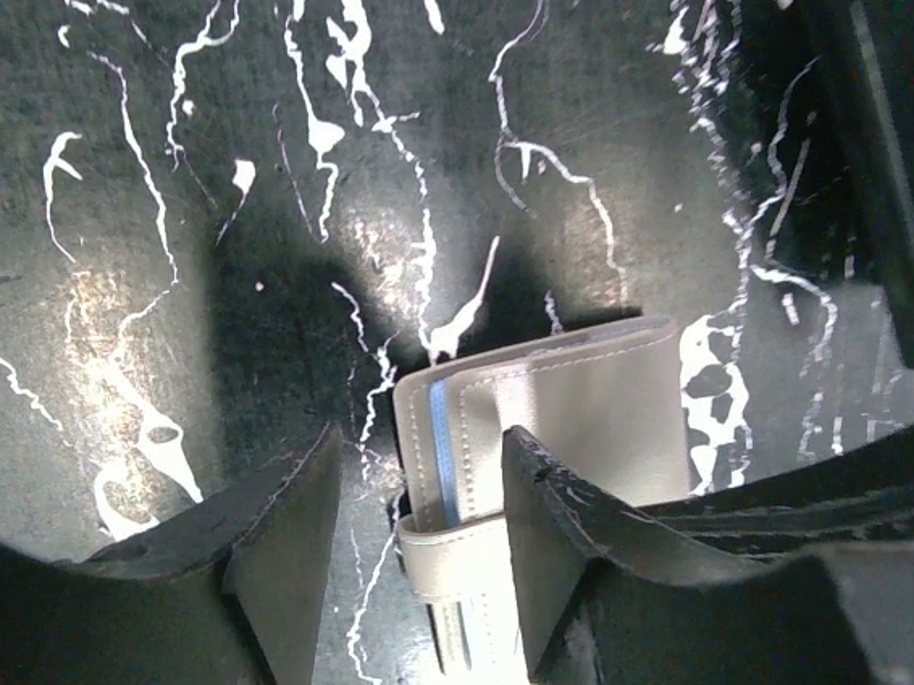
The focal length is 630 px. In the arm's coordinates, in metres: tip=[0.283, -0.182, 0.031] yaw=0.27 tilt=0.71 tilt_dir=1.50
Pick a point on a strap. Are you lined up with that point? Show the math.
Strap: at (448, 563)
Where the gripper would land, going straight down: (400, 417)
Offset right in the picture ≈ 0.010 m
Offset up in the picture ≈ -0.037 m
Picture right, in the arm's axes = (cos(yaw), sin(yaw)) = (cos(0.27), sin(0.27)) = (0.964, 0.267)
Picture up, in the arm's axes = (-sin(yaw), cos(yaw)) = (-0.267, 0.964)
Move = offset right × picture right + offset up × picture up = 0.010 × (0.964, 0.267) + (-0.037) × (-0.267, 0.964) = (0.020, -0.033) m
New position = tip + move = (0.283, -0.182) + (0.020, -0.033) = (0.303, -0.215) m
Distance to move = √(0.020² + (-0.033)²) = 0.039 m
Lined up (within 0.02 m)? 0.039 ≥ 0.02, so no
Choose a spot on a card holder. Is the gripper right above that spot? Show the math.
Card holder: at (595, 391)
Where the gripper would land, going straight down: (400, 417)
Offset right in the picture ≈ 0.048 m
Offset up in the picture ≈ 0.009 m
Picture right, in the arm's axes = (cos(yaw), sin(yaw)) = (cos(0.27), sin(0.27)) = (0.964, 0.267)
Picture up, in the arm's axes = (-sin(yaw), cos(yaw)) = (-0.267, 0.964)
Move = offset right × picture right + offset up × picture up = 0.048 × (0.964, 0.267) + 0.009 × (-0.267, 0.964) = (0.044, 0.021) m
New position = tip + move = (0.283, -0.182) + (0.044, 0.021) = (0.327, -0.161) m
Distance to move = √(0.044² + 0.021²) = 0.049 m
Lined up (within 0.02 m)? 0.049 ≥ 0.02, so no
